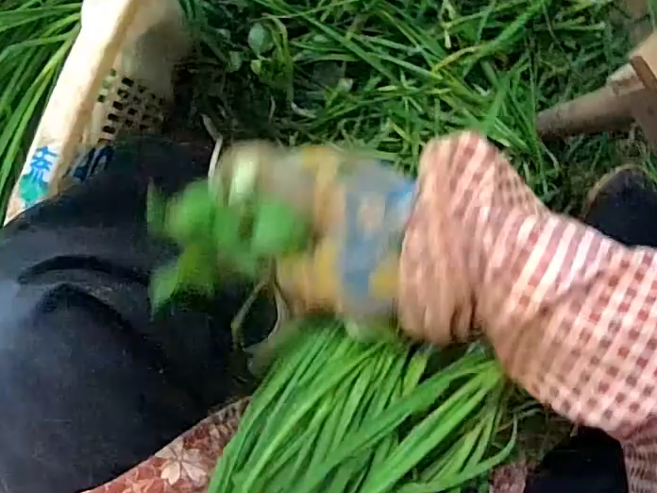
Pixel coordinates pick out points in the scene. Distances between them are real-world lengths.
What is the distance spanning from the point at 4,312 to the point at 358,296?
163 millimetres

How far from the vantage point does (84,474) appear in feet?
0.83

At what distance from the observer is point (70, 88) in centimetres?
33.7

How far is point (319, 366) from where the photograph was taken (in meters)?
0.29

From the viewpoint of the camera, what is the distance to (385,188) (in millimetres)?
250

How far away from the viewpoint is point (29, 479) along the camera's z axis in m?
0.24

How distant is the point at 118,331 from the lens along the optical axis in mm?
271

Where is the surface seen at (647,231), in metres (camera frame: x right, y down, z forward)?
(0.419, -0.031, 0.676)

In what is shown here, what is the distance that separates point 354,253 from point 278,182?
0.148 ft

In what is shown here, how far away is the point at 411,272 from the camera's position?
0.23 metres

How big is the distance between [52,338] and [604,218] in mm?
688

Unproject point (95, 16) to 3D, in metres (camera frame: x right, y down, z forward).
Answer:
(-0.142, -0.152, 0.330)

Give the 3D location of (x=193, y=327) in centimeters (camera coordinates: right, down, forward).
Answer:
(-7.6, 4.5, 32.0)

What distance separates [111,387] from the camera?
0.27m

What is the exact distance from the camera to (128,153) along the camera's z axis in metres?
0.52
